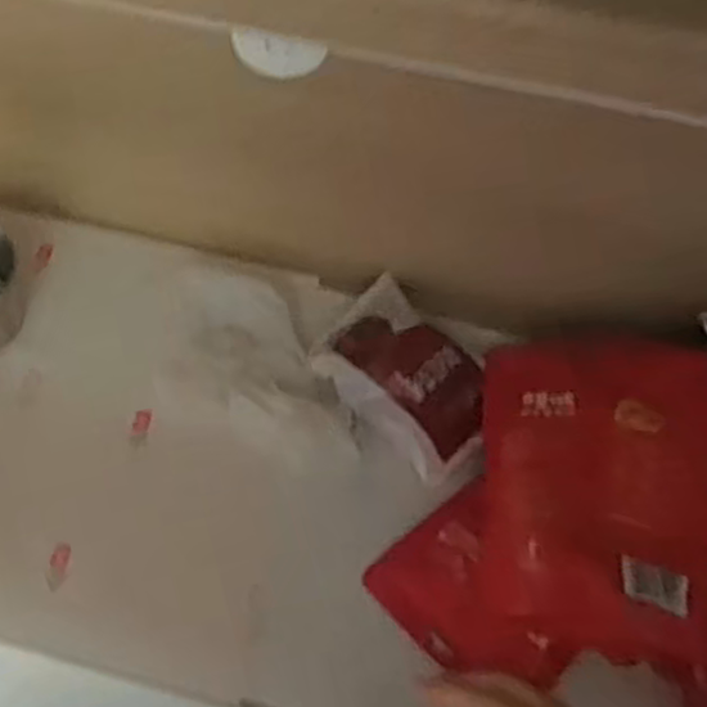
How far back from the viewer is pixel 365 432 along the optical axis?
27.68 inches

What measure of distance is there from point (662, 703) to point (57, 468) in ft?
1.459

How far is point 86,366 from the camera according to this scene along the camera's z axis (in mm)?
696

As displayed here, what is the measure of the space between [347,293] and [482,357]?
0.432 ft

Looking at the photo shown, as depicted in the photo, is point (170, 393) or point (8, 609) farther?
point (170, 393)

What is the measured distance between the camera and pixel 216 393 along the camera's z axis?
68.2cm

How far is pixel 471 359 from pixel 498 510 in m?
0.123

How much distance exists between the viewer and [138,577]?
62.6cm

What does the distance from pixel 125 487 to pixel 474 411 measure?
0.913ft

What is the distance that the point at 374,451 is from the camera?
69.9 centimetres

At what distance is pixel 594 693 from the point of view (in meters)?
0.681

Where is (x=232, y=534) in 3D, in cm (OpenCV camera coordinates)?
(-9.4, 13.2, 65.6)

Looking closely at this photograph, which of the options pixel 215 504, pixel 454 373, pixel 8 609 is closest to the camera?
pixel 8 609

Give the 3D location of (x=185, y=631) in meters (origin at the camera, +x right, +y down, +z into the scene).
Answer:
(-0.121, 0.194, 0.618)

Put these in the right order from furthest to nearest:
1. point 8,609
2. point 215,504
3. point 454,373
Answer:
point 454,373 > point 215,504 > point 8,609

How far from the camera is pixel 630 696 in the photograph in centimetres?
67.4

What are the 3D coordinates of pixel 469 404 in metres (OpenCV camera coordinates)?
(0.083, 0.037, 0.727)

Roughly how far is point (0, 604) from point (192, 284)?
30.4 cm

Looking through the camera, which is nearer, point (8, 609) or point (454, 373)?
point (8, 609)

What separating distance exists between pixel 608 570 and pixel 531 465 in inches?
3.37

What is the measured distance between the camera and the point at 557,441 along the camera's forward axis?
696 millimetres

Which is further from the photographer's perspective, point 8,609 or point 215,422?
point 215,422

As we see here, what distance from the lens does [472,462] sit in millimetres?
706
